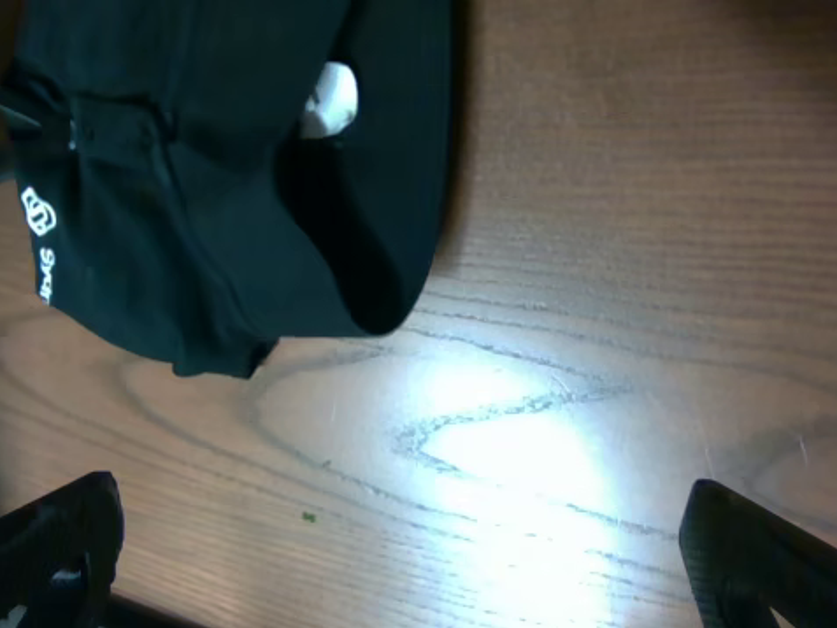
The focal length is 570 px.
which direction should the robot hand go, and how much, to face the black garment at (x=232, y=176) straight on
1: left 7.6 centimetres, up 2.2 centimetres
2: right 7.6 centimetres, up 2.2 centimetres
3: left 7.6 centimetres, down 2.2 centimetres
4: right 7.6 centimetres, down 2.2 centimetres

1

Is the white logo sitting left or right of the fingertips?
1: right
2: left

2

What's the remaining forward stroke to the white logo?
1: 21.1 centimetres
2: 31.2 centimetres

1

